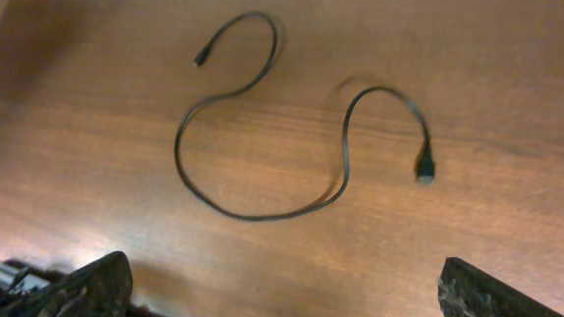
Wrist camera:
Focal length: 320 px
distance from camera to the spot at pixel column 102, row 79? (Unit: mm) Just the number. 658
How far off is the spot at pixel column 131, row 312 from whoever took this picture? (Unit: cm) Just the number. 50.2
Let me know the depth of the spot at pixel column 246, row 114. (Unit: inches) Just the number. 20.3
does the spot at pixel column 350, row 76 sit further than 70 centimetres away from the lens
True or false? false
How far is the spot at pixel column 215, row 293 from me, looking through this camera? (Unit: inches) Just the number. 18.1
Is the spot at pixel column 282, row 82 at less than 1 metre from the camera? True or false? true
